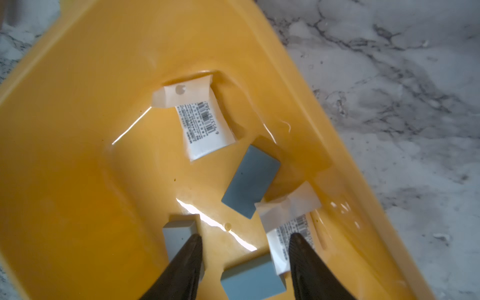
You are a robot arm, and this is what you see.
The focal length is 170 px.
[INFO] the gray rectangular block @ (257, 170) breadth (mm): 24
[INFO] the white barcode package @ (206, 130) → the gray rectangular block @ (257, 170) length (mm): 44
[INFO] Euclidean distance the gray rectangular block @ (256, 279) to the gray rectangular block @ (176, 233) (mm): 69
